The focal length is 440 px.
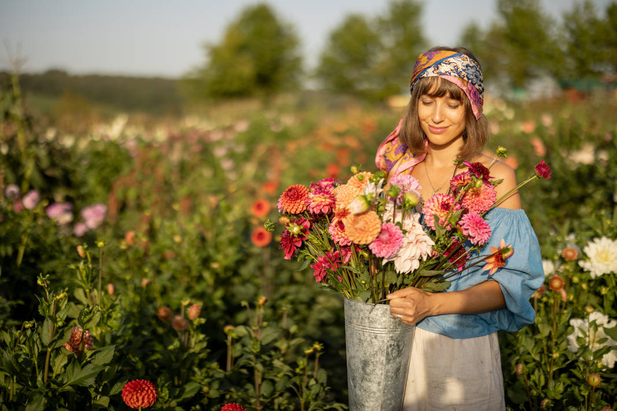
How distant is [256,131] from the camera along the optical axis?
25.6ft

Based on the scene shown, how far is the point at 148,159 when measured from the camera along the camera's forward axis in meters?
4.63

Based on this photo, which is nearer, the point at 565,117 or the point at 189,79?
the point at 565,117

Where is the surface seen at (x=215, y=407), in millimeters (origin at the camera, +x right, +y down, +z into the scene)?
(-372, 807, 1767)

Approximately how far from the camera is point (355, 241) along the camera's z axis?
39.5 inches

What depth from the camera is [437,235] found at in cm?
111

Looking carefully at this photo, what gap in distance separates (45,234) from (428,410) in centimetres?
223

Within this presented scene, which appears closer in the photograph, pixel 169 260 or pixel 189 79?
pixel 169 260

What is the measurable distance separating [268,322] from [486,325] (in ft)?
3.13

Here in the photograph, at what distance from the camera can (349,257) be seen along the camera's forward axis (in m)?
1.15

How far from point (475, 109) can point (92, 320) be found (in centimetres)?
131

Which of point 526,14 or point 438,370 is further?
point 526,14

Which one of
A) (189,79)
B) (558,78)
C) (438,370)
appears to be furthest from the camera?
(189,79)

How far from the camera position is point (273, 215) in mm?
3797

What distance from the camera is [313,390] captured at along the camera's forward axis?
1678 mm

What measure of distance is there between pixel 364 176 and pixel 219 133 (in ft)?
19.7

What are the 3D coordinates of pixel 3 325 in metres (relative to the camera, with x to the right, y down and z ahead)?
(-1.20, 0.47, 1.74)

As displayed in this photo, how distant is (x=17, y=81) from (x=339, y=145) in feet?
12.4

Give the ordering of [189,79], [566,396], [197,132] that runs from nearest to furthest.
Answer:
1. [566,396]
2. [197,132]
3. [189,79]

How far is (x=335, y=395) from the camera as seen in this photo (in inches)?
90.1

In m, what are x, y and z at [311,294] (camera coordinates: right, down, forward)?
(0.02, 0.62, 3.06)

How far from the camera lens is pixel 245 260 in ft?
9.79

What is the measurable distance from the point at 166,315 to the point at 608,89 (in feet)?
47.2
